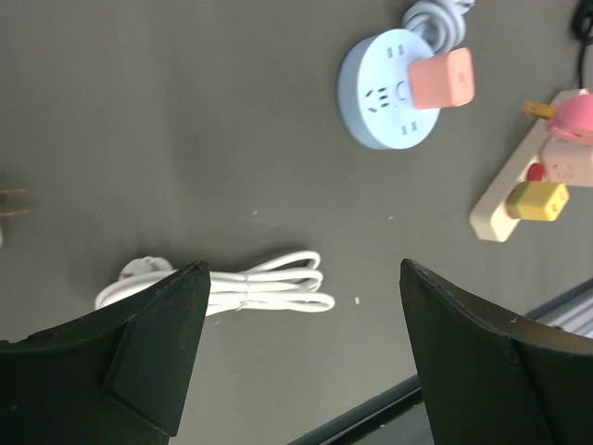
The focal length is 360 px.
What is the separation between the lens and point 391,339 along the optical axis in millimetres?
394

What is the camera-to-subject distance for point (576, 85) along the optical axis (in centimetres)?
51.6

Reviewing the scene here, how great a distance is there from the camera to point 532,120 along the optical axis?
472 millimetres

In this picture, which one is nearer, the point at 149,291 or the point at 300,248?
the point at 149,291

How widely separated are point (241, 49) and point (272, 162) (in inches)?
3.43

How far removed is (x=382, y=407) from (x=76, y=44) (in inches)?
17.31

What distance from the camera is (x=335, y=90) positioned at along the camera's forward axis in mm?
315

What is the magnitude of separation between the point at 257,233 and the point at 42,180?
0.149 meters

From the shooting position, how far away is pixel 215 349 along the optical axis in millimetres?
291

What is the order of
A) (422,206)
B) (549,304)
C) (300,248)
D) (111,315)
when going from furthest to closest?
(549,304) > (422,206) > (300,248) > (111,315)

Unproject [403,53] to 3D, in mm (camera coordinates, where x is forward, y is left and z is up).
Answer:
(308, -88, 146)

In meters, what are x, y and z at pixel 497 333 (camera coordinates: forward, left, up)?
(0.075, -0.041, -0.023)

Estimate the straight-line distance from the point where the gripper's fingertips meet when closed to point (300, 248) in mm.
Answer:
170

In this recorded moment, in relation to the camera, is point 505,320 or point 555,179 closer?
point 505,320

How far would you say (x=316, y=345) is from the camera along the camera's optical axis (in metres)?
0.342

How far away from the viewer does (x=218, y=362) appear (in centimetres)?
29.4

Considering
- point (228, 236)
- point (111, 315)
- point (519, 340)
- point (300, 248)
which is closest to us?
point (519, 340)

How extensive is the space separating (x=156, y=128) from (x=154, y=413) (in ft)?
0.655

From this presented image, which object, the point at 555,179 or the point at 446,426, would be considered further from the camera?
the point at 555,179

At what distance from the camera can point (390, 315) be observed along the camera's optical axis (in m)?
0.388

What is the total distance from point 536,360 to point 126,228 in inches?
9.66

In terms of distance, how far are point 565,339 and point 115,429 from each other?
0.096m

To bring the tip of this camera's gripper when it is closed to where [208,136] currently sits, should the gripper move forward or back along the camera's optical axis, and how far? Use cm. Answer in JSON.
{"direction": "forward", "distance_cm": 11.6}

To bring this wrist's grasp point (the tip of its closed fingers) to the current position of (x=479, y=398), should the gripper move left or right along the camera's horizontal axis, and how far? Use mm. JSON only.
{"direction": "right", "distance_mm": 39}

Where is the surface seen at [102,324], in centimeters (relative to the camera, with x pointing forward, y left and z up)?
(8.3, 4.6, -2.3)

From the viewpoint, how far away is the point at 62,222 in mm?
227

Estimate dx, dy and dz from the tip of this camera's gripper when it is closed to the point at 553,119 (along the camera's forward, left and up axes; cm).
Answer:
(4.4, -13.5, 7.5)
